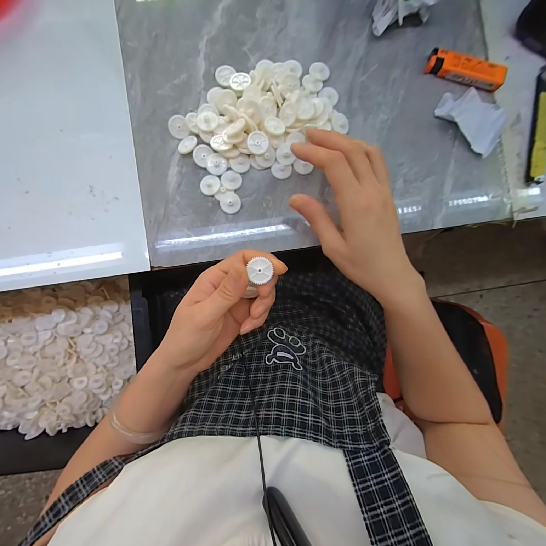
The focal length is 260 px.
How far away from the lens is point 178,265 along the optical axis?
273mm

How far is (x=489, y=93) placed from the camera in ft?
0.94

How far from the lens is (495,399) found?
0.48 m

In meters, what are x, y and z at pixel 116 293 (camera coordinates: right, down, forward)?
(-0.258, 0.033, 0.423)

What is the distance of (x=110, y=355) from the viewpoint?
0.41 meters

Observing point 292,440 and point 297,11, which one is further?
point 297,11

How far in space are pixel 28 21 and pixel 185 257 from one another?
0.31m

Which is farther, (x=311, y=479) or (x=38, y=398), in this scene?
(x=38, y=398)

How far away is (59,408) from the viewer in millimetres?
404

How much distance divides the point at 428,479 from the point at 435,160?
0.974ft

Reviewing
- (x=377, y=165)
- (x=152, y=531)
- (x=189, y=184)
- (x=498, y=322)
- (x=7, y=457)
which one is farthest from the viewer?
(x=498, y=322)

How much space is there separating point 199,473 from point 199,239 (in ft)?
0.66

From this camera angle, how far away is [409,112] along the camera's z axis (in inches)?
11.16

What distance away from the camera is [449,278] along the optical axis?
108.1 cm

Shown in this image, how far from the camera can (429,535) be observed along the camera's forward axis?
0.14 meters

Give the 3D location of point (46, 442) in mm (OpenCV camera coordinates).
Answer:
(-356, 267, 404)

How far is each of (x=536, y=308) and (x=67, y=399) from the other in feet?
5.33

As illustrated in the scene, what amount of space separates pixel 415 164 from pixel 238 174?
194 mm

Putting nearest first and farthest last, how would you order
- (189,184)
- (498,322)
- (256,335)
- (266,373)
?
(266,373)
(189,184)
(256,335)
(498,322)

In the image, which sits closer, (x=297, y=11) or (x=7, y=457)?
(x=297, y=11)

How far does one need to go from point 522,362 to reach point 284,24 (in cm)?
150.1

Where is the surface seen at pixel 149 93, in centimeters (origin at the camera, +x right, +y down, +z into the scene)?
(-13.2, -19.1, 27.4)

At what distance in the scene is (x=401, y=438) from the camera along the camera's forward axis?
29.9cm
